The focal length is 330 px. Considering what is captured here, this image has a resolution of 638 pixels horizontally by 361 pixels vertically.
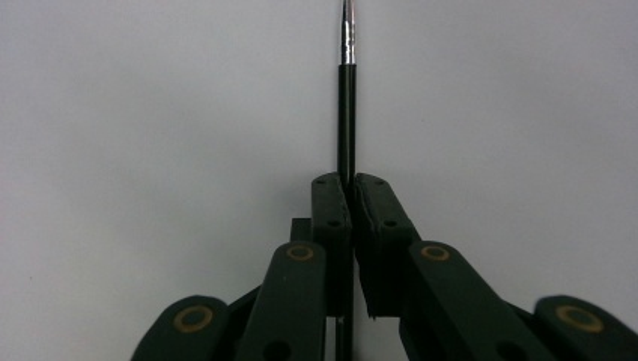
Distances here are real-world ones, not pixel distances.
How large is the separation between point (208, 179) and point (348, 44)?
6.5cm

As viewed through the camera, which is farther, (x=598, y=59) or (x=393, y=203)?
(x=598, y=59)

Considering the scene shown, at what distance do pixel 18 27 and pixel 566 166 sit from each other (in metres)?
0.190

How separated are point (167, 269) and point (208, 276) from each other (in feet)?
0.045

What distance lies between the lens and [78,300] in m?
0.110

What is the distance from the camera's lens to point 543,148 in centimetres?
11.3

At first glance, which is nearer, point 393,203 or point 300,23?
point 393,203

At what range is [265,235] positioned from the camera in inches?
4.35

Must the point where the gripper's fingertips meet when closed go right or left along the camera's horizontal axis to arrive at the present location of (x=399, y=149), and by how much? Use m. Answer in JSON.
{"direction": "right", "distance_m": 0.019}

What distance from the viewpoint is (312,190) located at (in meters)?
0.086

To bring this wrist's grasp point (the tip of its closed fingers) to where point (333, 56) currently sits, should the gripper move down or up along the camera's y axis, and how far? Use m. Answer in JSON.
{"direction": "up", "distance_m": 0.048}

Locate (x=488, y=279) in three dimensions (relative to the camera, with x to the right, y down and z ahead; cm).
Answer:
(5.9, 3.5, 11.3)

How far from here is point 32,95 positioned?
0.108 metres

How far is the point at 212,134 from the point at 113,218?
44 millimetres

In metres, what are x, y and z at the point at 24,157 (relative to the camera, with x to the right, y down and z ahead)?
(-0.098, -0.008, 0.108)

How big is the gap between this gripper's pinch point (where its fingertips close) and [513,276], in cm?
6.5

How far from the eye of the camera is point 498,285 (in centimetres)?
11.3

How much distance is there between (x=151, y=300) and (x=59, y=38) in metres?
0.093

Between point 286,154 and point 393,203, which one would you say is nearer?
point 393,203

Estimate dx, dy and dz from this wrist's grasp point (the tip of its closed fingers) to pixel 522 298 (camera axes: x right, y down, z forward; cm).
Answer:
(6.3, 3.5, 0.1)

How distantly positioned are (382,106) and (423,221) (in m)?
0.042

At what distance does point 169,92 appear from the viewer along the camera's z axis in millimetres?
109

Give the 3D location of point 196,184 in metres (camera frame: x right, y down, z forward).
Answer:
(-0.041, 0.001, 0.110)

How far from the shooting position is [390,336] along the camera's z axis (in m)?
0.096

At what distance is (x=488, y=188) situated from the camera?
11.2cm
